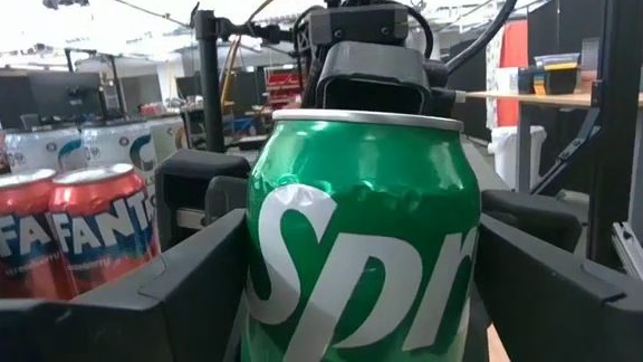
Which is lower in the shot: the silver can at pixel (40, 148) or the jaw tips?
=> The jaw tips are lower in the shot.
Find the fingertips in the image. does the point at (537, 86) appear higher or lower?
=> The point at (537, 86) is higher in the image.
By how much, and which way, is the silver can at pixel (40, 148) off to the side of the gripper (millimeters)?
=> To line the gripper up with the silver can at pixel (40, 148), it needs to move 259 millimeters to the left.
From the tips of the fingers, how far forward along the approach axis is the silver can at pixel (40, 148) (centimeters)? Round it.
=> The approach depth from the fingertips to the silver can at pixel (40, 148) is about 20 centimeters.
